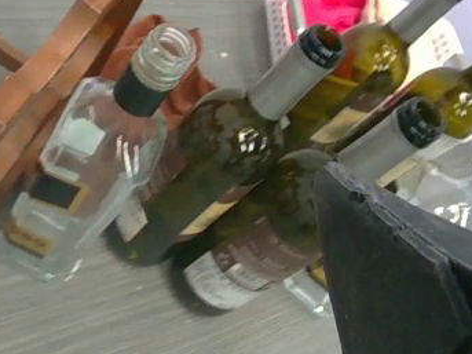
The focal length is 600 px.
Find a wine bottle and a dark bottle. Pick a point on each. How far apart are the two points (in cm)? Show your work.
Wine bottle: pixel (224, 146), depth ≈ 41.4 cm
Dark bottle: pixel (258, 247), depth ≈ 44.1 cm
Difference across the image ≈ 8.2 cm
Depth difference = 44.1 - 41.4 = 2.7 cm
Straight-line distance = sqrt(difference across the image^2 + depth difference^2) = sqrt(8.2^2 + 2.7^2) = 8.6 cm
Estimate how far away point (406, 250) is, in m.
0.09
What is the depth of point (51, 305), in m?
0.49
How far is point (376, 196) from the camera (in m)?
0.11
